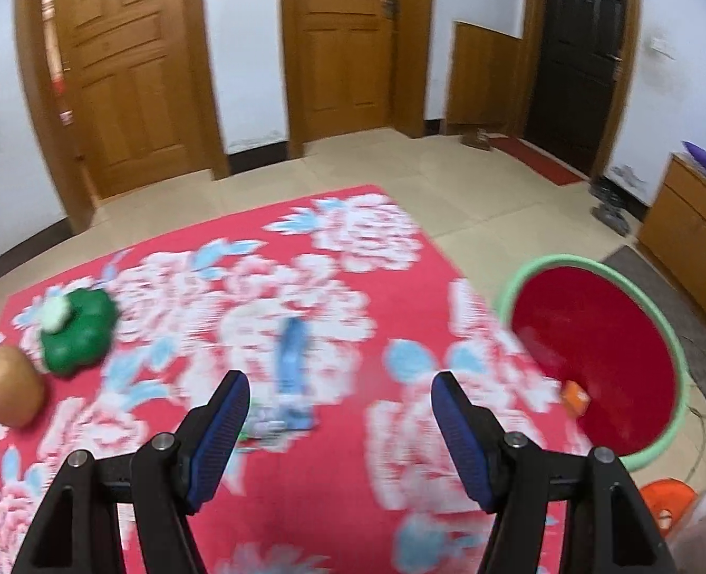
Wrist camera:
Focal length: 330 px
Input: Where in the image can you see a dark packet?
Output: no dark packet in this image
Input: From the spot at x=557, y=204, how far is the red floral cloth at x=295, y=470 in metres? A rough figure will do.
Output: 1.9
Input: Do you have the blue wrapper in sight?
Output: yes
